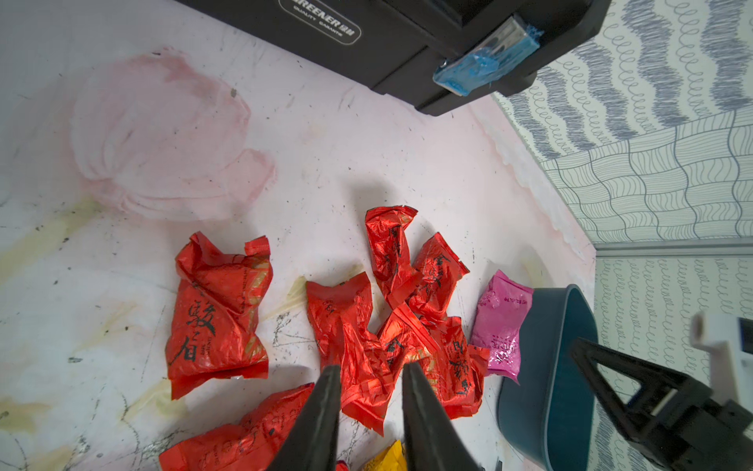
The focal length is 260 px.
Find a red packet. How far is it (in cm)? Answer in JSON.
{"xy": [213, 347], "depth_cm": 14.9}
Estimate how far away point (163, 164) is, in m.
0.17
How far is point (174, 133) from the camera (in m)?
0.17
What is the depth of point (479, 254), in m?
0.38
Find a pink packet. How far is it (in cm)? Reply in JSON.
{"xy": [506, 301], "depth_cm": 34.1}
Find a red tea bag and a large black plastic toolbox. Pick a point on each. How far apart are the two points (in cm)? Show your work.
Red tea bag: pixel (341, 306), depth: about 20.0 cm
Large black plastic toolbox: pixel (385, 43), depth: about 20.7 cm
Difference across the image: about 19.4 cm
Depth difference = 20.7 - 20.0 = 0.7 cm
Straight-line distance = sqrt(difference across the image^2 + depth difference^2) = sqrt(19.4^2 + 0.7^2) = 19.4 cm
